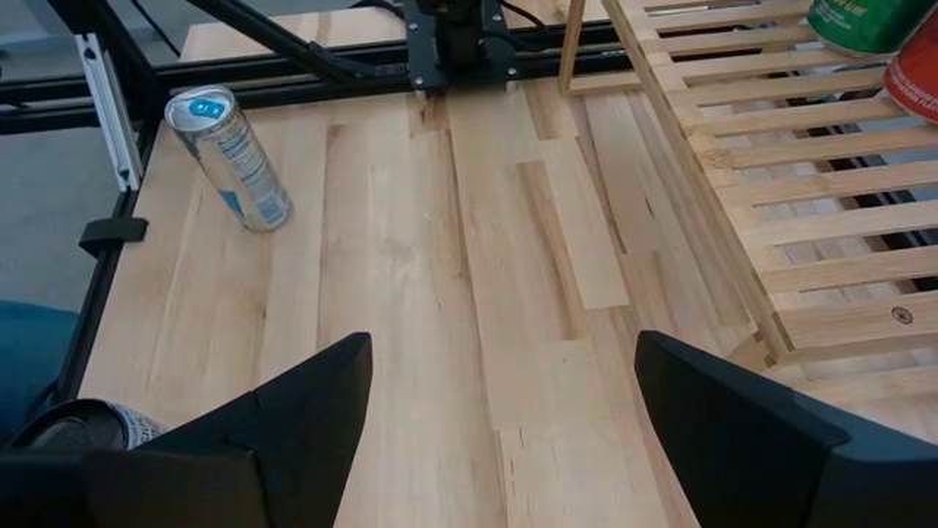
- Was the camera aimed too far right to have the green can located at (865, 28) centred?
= no
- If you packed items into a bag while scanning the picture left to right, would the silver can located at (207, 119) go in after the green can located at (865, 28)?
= no
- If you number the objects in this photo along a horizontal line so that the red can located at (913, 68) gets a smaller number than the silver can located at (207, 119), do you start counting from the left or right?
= right
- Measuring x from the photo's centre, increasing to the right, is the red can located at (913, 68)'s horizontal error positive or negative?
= positive
